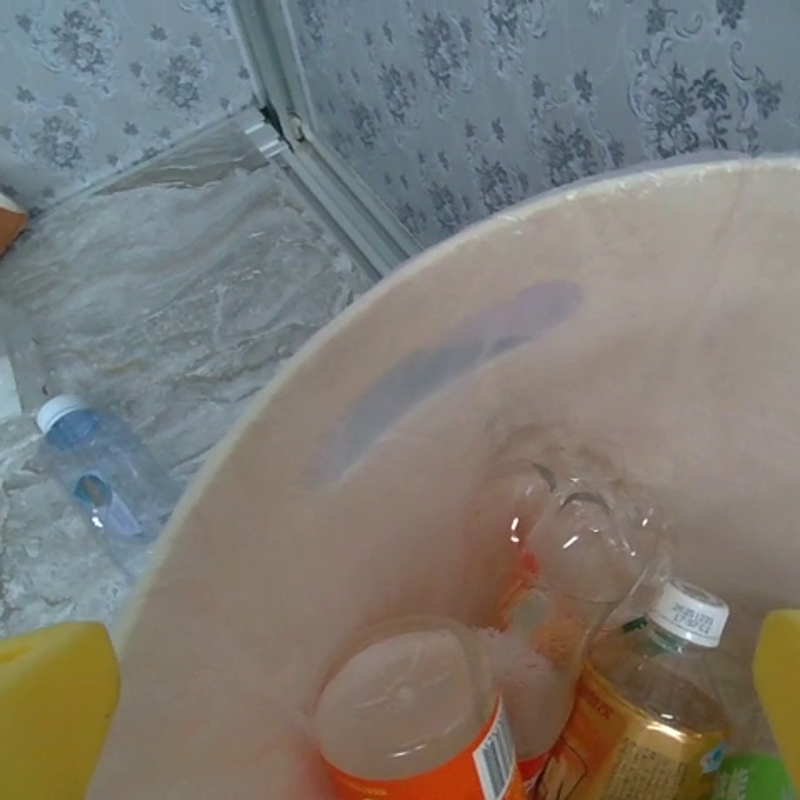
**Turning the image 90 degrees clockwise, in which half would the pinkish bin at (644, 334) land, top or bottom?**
Bottom.

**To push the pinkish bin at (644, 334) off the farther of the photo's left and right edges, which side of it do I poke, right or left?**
Right.

